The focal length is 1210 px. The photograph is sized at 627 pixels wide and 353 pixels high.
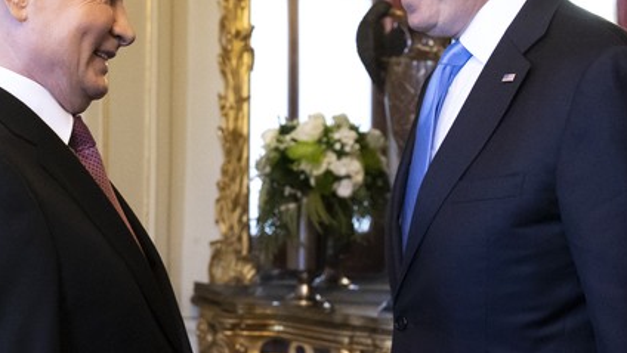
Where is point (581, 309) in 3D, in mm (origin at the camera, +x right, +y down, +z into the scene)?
(360, 178, 1624)

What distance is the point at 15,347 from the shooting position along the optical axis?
4.89 ft

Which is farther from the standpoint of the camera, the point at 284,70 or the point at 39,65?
the point at 284,70

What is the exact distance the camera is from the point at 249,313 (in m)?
3.76

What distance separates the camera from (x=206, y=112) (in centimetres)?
404

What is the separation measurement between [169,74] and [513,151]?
249 centimetres

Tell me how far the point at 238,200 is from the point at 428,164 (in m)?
2.22

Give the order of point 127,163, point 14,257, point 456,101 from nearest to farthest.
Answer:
1. point 14,257
2. point 456,101
3. point 127,163

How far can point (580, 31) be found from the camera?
1.68 m

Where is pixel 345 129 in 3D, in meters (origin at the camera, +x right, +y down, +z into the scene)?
(0.10, -0.15, 3.84)

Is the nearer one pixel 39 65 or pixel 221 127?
pixel 39 65

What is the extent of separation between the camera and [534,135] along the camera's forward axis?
1611mm

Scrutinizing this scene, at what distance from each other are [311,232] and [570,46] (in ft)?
7.25

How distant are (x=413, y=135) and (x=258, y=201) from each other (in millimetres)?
2090

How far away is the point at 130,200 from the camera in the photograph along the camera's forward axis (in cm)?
388

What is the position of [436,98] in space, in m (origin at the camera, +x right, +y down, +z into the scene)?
(0.19, -0.12, 1.88)

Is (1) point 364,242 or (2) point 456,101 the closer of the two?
(2) point 456,101

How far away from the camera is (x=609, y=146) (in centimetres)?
153

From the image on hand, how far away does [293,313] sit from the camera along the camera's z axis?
3.68 m

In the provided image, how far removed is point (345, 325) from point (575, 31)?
201 centimetres

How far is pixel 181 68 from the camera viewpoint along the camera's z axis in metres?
4.04

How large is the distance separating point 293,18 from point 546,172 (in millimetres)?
2489

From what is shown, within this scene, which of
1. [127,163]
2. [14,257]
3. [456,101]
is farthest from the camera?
[127,163]
